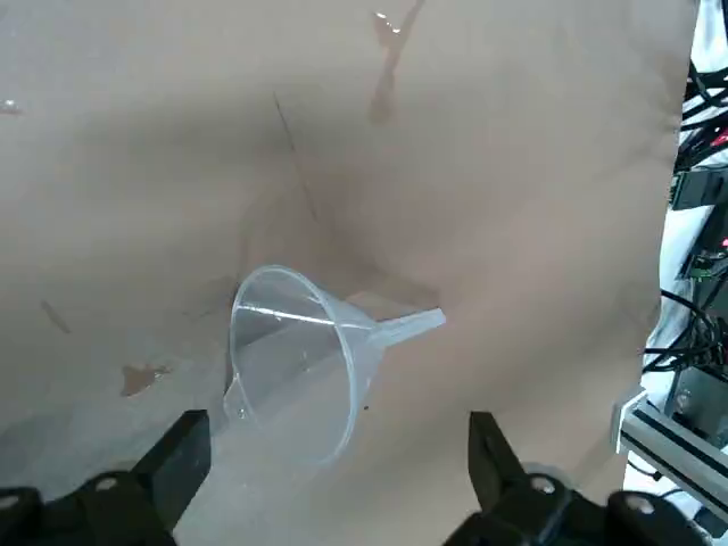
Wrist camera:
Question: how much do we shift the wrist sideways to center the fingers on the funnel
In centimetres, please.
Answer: left: 2.7

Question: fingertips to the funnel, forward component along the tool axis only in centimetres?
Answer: 9.6

